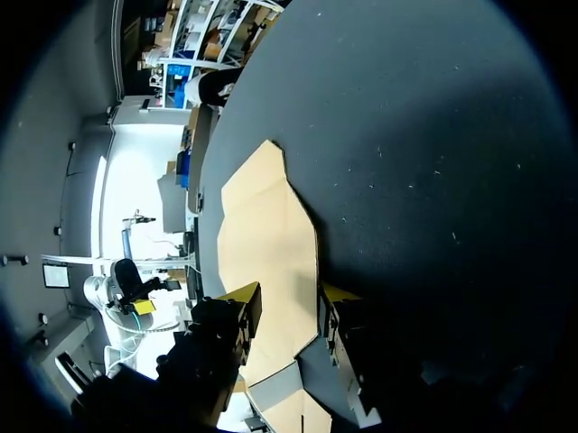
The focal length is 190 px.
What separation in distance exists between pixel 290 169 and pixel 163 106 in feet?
12.403

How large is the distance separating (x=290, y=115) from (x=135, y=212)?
6.543 ft

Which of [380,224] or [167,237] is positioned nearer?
[380,224]

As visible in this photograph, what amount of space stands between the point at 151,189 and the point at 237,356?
3.601 m

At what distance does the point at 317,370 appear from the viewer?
0.327ft

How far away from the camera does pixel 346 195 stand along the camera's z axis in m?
0.089

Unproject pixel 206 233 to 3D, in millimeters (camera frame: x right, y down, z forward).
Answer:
(-244, 47, 509)

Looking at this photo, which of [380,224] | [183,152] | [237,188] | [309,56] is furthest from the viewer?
[183,152]

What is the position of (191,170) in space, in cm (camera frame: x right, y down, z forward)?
(-97.2, -44.5, 163.0)

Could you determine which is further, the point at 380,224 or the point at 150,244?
the point at 150,244

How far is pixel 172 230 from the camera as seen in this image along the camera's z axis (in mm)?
2669

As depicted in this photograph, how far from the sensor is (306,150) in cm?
11.7

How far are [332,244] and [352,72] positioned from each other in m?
0.097

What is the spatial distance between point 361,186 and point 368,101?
0.141 ft

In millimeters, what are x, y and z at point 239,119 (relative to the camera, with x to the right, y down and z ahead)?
(-79, -149, 257)

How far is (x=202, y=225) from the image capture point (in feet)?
1.913

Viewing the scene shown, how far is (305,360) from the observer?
4.42 inches

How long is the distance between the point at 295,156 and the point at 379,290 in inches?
3.89

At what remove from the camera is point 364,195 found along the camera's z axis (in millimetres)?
80

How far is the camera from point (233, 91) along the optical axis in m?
0.329

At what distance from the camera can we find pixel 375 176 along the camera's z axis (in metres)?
0.075

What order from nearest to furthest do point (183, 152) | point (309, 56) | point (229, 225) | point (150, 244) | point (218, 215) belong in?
1. point (309, 56)
2. point (229, 225)
3. point (218, 215)
4. point (183, 152)
5. point (150, 244)

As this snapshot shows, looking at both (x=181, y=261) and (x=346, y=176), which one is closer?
(x=346, y=176)
